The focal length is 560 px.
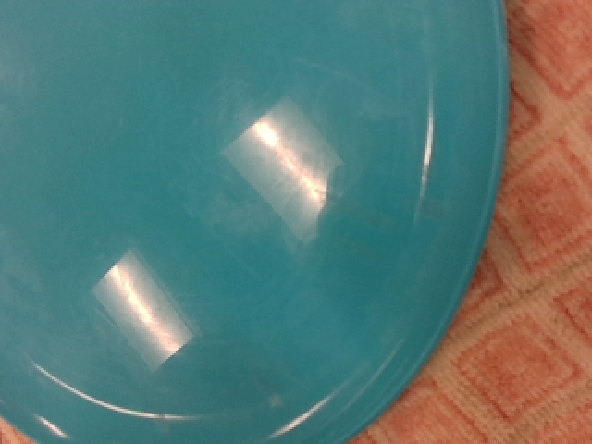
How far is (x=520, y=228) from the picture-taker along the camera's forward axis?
0.098 meters

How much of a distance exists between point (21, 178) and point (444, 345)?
0.358ft

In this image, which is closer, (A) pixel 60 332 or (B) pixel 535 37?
(B) pixel 535 37

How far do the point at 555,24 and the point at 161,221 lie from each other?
0.085 meters

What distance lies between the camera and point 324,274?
0.110 meters

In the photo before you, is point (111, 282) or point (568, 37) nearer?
point (568, 37)

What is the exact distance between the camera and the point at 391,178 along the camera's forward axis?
0.101 m

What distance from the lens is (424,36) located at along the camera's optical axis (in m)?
0.095

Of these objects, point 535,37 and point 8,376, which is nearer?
point 535,37

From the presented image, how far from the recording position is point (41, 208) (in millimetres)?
141

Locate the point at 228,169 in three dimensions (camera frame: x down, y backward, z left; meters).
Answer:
(-0.011, -0.116, 0.016)

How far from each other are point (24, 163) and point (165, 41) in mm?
52

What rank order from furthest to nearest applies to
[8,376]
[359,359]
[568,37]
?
1. [8,376]
2. [359,359]
3. [568,37]

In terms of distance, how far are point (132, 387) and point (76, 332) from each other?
2.0 cm

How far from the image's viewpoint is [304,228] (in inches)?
4.35

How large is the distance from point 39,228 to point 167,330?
44 mm

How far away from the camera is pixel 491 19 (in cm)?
9.1

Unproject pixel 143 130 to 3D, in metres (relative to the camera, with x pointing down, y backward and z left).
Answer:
(-0.020, -0.124, 0.035)

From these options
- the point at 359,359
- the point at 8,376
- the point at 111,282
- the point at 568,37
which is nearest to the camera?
the point at 568,37

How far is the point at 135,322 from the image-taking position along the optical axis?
13.3 centimetres

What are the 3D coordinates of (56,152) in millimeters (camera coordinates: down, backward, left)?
(-16, -136, 60)

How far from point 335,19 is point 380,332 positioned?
2.28 inches

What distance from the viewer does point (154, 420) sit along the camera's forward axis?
13.5 cm
